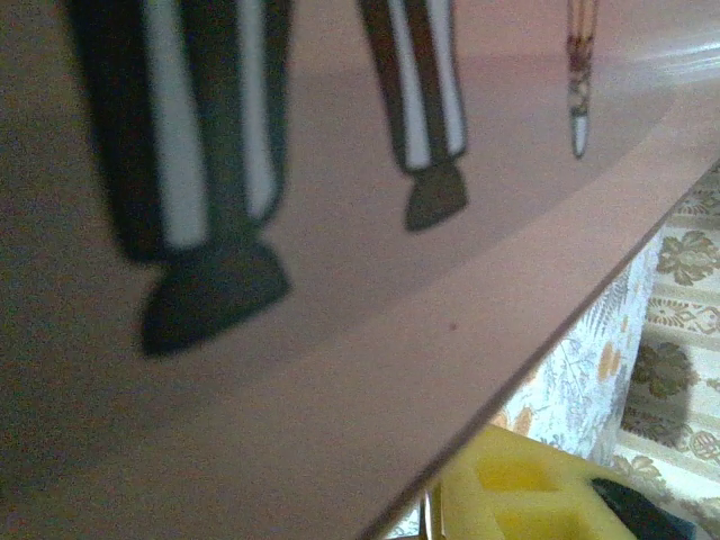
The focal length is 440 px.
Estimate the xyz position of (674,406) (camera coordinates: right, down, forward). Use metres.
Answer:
(0.369, 0.162, 0.515)

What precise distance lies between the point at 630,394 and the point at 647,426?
4.0 cm

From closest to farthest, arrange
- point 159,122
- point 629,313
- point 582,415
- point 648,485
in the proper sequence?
point 159,122 < point 582,415 < point 629,313 < point 648,485

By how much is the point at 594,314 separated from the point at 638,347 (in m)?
0.265

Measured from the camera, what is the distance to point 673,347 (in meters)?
0.527

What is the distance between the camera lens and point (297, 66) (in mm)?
39

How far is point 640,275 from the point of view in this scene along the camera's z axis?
1.476 ft

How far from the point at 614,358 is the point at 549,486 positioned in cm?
43.0

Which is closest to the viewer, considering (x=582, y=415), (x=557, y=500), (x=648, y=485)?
(x=557, y=500)

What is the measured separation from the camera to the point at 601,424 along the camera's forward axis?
433 mm

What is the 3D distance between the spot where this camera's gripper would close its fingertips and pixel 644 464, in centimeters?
58.3

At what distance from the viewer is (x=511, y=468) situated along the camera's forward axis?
0.065 meters

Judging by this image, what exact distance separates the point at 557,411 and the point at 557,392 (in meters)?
0.018

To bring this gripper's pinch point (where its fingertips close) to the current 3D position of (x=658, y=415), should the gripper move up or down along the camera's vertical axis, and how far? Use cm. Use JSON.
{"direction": "down", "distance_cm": 14.1}

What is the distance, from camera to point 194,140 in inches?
1.40

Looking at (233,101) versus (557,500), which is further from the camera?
(557,500)

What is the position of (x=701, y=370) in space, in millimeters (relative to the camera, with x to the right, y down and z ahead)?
(393, 116, 505)

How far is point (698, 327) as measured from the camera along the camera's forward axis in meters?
0.514

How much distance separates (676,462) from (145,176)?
2.127ft

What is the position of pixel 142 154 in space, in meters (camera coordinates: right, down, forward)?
(-0.018, -0.009, 0.034)

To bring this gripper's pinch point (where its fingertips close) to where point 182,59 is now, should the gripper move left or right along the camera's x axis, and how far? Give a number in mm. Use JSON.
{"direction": "left", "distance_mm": 16}

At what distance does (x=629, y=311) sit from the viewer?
0.443 meters

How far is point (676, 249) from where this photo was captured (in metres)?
0.543

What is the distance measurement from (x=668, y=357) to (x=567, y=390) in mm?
291

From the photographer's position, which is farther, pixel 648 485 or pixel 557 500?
pixel 648 485

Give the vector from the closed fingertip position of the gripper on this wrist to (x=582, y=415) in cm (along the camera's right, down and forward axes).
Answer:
(18.6, 9.1, 28.1)

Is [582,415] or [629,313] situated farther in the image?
[629,313]
